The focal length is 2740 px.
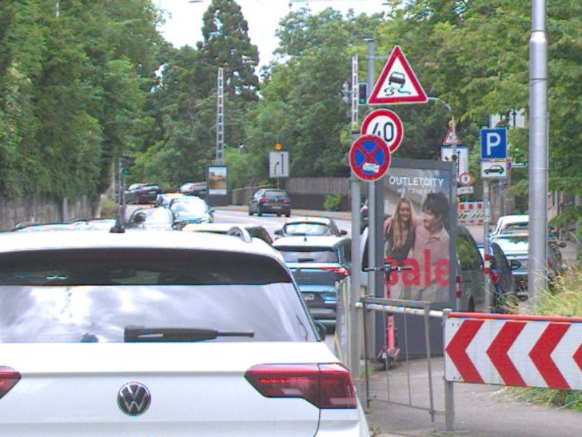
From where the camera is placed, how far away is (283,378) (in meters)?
8.94

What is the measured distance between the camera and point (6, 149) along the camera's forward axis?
2948 inches

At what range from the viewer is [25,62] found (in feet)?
244

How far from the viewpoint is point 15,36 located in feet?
233

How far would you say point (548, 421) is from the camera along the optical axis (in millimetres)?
22183

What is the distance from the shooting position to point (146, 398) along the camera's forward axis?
8.82 m
